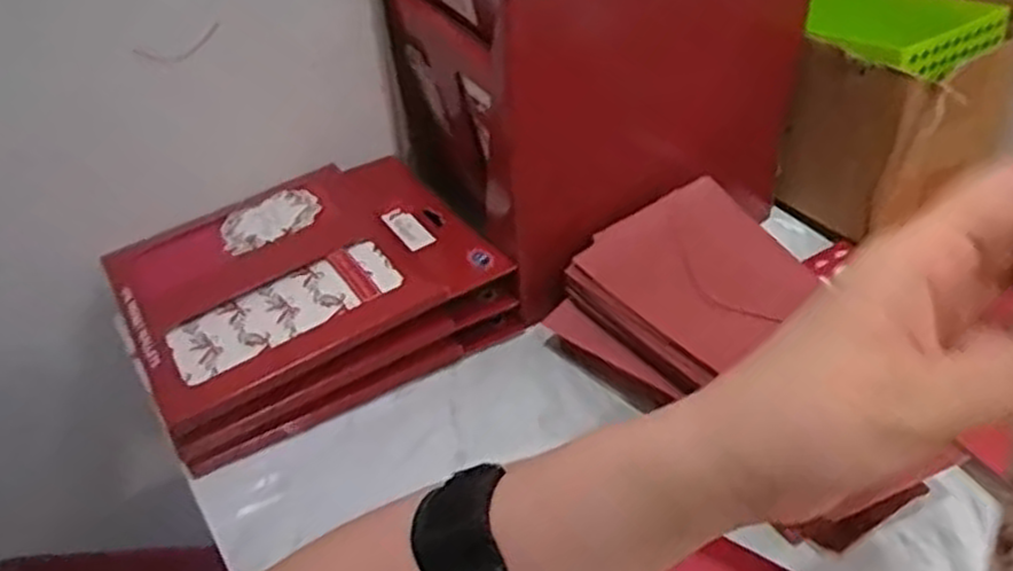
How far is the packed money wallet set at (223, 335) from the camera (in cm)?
57.6
